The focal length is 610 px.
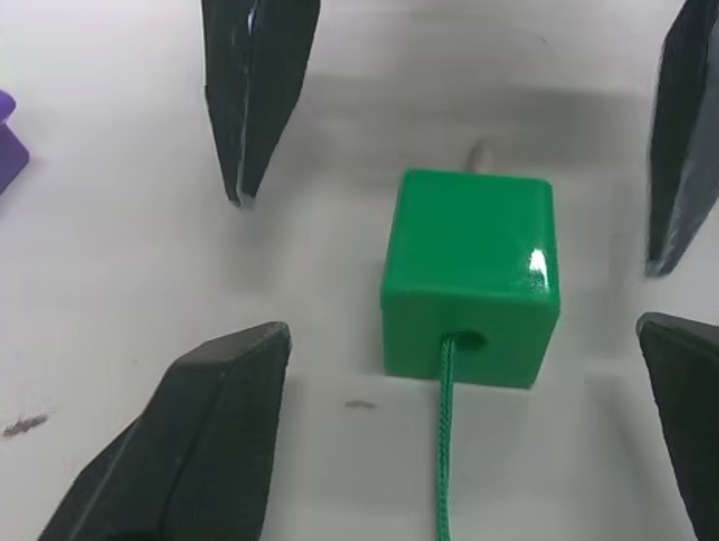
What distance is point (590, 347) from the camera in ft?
0.387

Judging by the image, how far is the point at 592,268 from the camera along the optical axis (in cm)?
13.0

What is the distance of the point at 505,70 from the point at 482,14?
31 millimetres

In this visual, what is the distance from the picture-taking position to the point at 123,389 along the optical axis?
11.9 cm

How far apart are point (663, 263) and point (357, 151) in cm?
8.4

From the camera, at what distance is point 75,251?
0.141 m

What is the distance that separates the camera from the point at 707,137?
0.302 ft

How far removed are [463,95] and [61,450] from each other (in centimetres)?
12.8

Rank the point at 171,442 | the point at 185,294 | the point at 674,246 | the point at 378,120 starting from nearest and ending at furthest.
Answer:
the point at 171,442 < the point at 674,246 < the point at 185,294 < the point at 378,120

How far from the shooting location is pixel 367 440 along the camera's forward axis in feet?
0.358

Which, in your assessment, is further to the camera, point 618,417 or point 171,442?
point 618,417

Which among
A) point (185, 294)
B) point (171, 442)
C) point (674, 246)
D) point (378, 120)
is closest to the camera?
point (171, 442)

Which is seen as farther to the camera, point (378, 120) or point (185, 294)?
point (378, 120)

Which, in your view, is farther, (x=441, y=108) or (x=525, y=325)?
(x=441, y=108)

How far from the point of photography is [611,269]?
13.0 centimetres

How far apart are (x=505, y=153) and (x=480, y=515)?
0.090 metres

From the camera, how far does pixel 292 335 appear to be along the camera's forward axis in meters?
0.124

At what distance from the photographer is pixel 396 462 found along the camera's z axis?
0.106 metres

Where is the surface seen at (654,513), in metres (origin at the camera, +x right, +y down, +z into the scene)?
(0.049, 0.041, 0.097)

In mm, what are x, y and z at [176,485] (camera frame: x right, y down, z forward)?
(-18, 21, 62)

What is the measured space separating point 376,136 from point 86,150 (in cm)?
7.4

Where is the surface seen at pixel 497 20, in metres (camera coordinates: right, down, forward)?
(0.044, -0.079, 0.192)

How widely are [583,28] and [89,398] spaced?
172 millimetres
